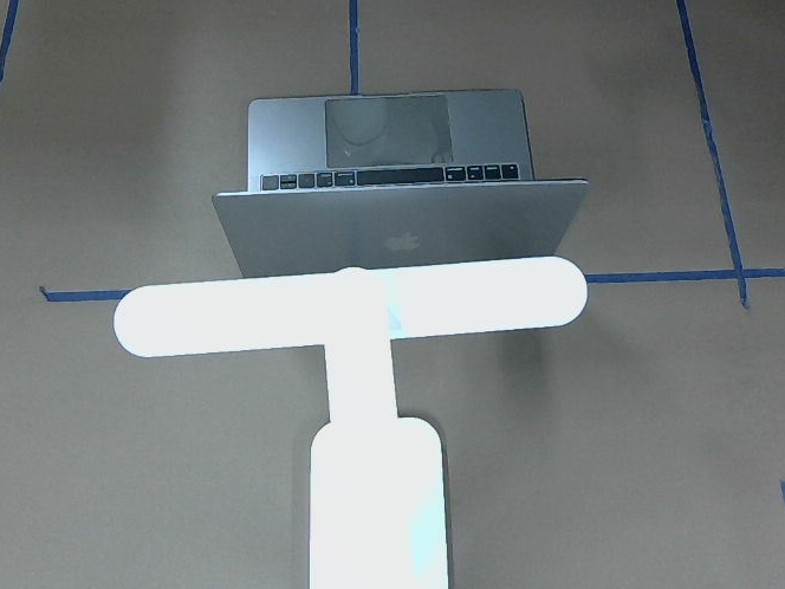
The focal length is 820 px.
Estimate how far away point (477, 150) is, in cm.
89.4
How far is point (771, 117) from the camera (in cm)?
93.7
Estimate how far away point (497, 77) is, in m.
0.943
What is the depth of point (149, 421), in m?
0.775
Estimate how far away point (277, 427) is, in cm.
77.7
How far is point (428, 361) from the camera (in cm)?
80.7
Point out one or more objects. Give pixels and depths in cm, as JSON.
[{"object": "grey laptop", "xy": [349, 180], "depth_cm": 87.2}, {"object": "blue tape line", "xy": [354, 23], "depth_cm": 96.5}, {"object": "white desk lamp", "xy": [378, 517], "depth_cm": 42.7}]
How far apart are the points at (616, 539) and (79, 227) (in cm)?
61.1
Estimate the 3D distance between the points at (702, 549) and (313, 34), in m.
0.673
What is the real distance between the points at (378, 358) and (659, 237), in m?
0.512
